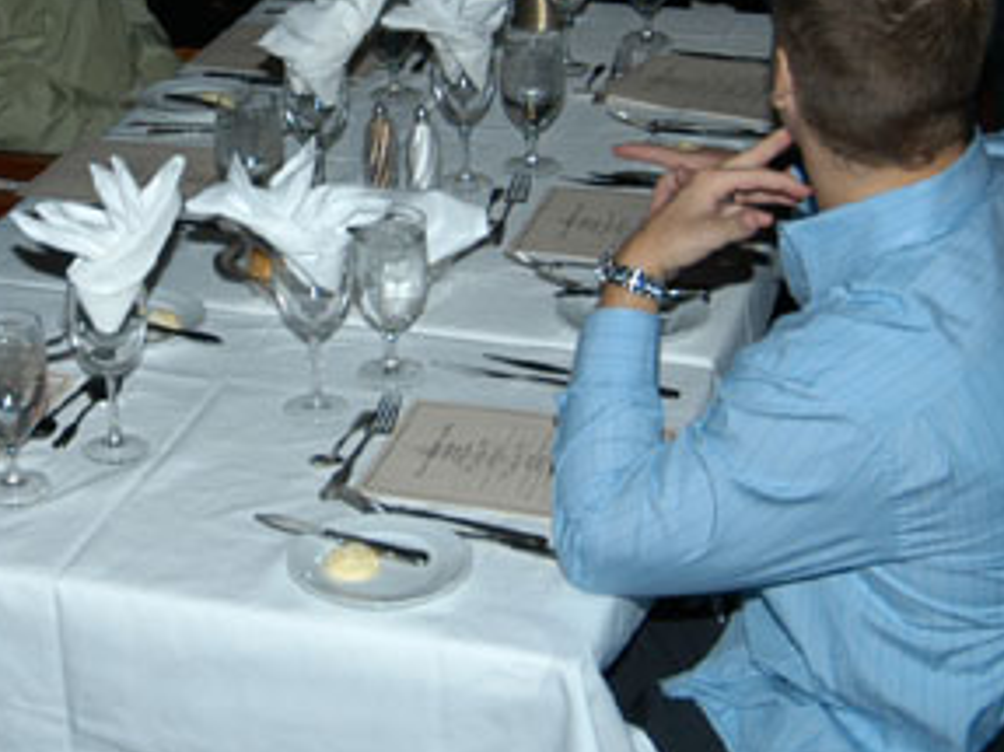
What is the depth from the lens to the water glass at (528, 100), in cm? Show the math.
Edges: (532, 30), (532, 172)
Real size across the view ~ 17.6 cm
Apparent size = 172 - 30 = 142 px
Focal length ~ 2360 px
Depth = focal length * real size / apparent size = 2360 * 17.6 / 142 = 292.5 cm
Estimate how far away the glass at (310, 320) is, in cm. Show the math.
Edges: (288, 257), (294, 411)
Real size across the view ~ 15.9 cm
Apparent size = sqrt((294 - 288)**2 + (411 - 257)**2) = 154 px
Depth = focal length * real size / apparent size = 2360 * 15.9 / 154 = 243.7 cm
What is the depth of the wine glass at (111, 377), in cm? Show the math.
Edges: (138, 294), (137, 460)
Real size across the view ~ 15.8 cm
Apparent size = sqrt((138 - 137)**2 + (460 - 294)**2) = 166 px
Depth = focal length * real size / apparent size = 2360 * 15.8 / 166 = 224.6 cm
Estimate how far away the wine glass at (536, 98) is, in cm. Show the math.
Edges: (532, 29), (532, 169)
Real size across the view ~ 17.4 cm
Apparent size = 169 - 29 = 140 px
Depth = focal length * real size / apparent size = 2360 * 17.4 / 140 = 293.3 cm
